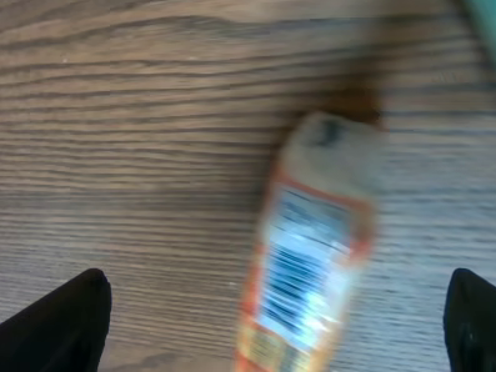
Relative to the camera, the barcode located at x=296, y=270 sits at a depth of 13 cm.
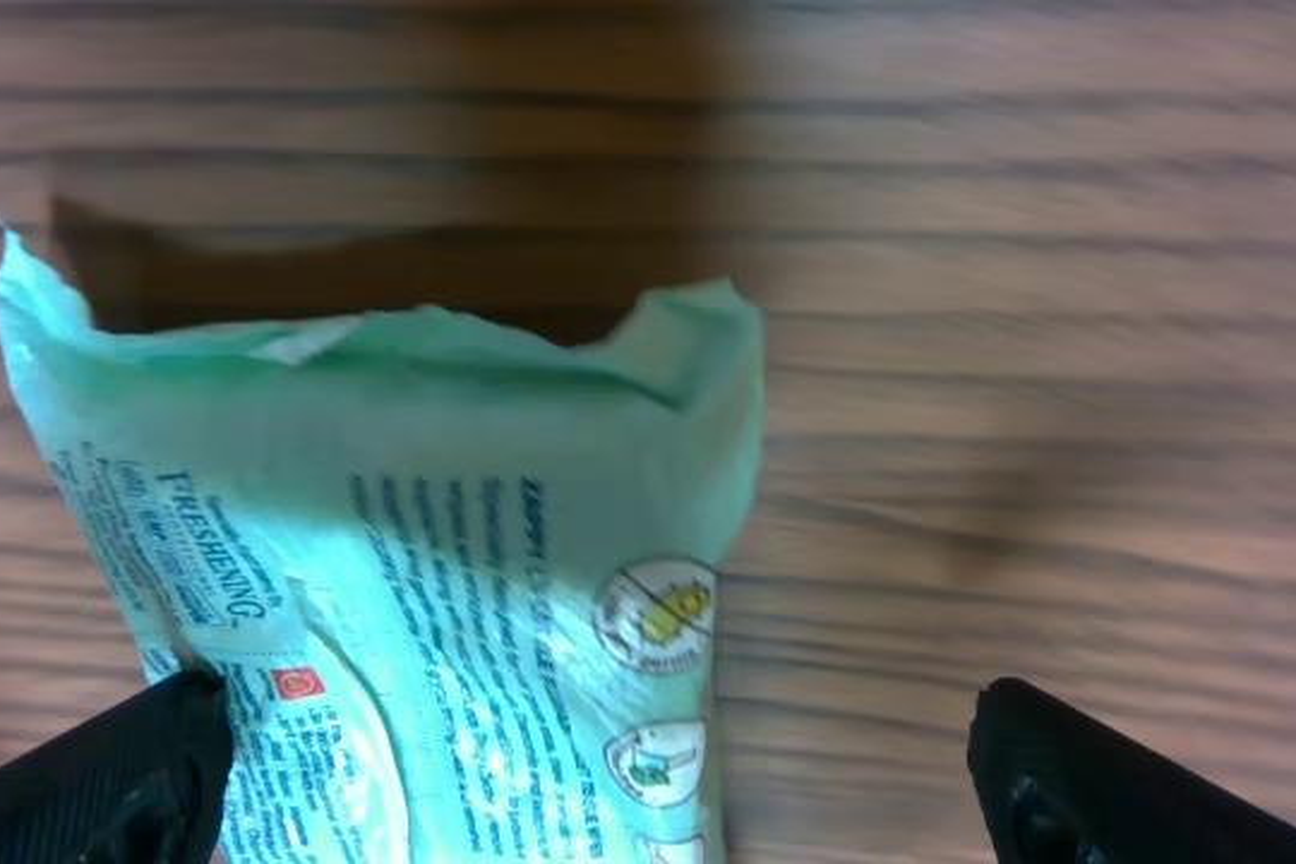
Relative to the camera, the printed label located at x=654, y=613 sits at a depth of 8 cm.
